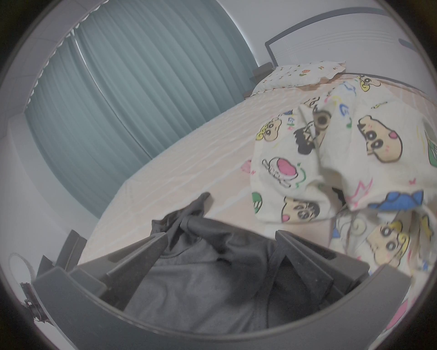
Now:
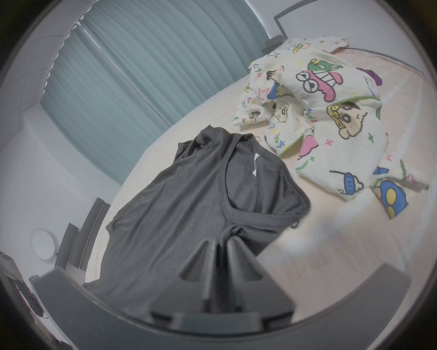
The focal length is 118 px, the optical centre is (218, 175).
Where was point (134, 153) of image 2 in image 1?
[112, 184]
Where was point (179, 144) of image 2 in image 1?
[154, 224]
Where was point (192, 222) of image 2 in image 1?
out of view
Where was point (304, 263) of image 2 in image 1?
out of view
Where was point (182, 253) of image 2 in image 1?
out of view
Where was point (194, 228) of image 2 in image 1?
out of view
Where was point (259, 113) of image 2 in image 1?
[316, 207]
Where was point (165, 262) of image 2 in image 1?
out of view
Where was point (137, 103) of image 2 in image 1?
[117, 129]
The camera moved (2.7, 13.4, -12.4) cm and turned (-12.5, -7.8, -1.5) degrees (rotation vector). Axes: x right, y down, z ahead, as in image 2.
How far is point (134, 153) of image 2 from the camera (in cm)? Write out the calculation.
Match in image 1: (112, 184)
Lens distortion: too large to triangulate
Depth by eye ≈ 162.3 cm
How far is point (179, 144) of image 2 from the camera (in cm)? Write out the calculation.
Match in image 1: (154, 224)
Lens distortion: too large to triangulate
Depth by eye ≈ 34.2 cm
